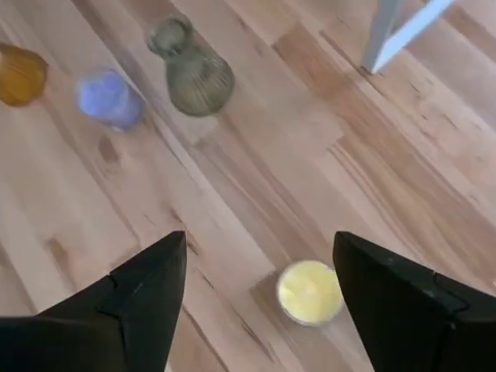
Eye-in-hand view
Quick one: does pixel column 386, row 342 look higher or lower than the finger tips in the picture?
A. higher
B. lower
B
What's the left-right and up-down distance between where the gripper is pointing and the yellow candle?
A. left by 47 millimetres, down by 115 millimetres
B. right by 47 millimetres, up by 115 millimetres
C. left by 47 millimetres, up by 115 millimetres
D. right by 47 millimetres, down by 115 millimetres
D
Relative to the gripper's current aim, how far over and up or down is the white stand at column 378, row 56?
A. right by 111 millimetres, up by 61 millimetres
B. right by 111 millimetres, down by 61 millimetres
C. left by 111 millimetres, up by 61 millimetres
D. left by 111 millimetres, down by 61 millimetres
A
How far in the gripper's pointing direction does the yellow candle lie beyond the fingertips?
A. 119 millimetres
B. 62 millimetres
A
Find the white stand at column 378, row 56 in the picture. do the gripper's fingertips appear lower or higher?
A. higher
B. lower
B
